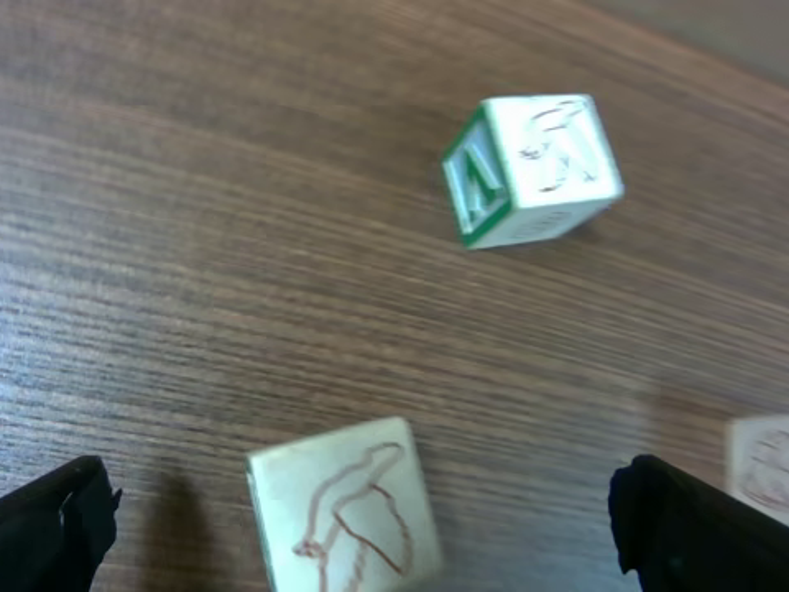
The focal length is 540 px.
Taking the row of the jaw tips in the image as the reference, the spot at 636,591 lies below it.
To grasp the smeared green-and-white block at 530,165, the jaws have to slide right.
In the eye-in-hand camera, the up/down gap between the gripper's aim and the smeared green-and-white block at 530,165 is 2 in up.
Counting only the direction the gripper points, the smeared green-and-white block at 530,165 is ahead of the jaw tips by 2 in.
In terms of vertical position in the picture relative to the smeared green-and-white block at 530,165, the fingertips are further down.
